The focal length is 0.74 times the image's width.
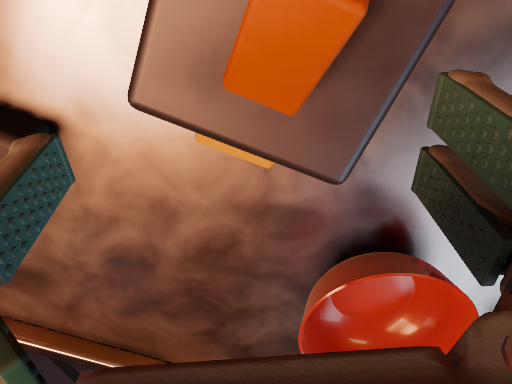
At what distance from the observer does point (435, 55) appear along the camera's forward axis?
264 millimetres

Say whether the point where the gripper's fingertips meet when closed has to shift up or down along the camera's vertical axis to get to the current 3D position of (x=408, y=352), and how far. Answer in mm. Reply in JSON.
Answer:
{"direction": "down", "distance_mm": 34}

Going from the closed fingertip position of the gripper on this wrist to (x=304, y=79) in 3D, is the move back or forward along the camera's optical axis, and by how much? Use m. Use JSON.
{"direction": "forward", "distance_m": 0.056}

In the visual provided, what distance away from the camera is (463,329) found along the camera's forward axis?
1.091 feet

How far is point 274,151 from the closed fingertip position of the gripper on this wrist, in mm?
95

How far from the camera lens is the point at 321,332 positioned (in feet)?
1.237

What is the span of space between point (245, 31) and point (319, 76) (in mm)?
40

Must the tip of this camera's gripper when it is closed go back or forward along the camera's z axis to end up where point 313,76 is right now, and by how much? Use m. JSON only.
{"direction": "forward", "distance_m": 0.052}

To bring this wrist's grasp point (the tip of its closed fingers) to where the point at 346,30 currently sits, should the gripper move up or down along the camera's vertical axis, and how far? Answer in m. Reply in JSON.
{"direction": "up", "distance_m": 0.050}

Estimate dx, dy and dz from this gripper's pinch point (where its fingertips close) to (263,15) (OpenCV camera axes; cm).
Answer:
(0.6, -5.8, 2.9)

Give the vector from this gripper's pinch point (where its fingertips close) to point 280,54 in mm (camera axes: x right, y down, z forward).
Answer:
(14, -47, 45)

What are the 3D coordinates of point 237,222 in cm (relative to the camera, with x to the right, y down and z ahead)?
(-1.7, 2.7, 34.3)

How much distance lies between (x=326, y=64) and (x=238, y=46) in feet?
0.136

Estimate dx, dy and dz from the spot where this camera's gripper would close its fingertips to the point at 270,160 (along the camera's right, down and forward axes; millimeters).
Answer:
(12, -3, 100)

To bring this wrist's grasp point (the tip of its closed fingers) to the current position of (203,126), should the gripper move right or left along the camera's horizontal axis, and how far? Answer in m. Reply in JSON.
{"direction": "left", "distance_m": 0.027}

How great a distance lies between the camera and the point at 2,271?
0.093 meters

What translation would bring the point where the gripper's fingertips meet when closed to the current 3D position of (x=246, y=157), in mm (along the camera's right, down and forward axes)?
(-3, -7, 122)

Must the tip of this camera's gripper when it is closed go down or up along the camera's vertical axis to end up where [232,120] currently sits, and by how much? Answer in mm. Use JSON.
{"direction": "up", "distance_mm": 25}

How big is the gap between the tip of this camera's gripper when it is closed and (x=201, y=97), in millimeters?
91

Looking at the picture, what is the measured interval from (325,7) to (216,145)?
11.9 cm
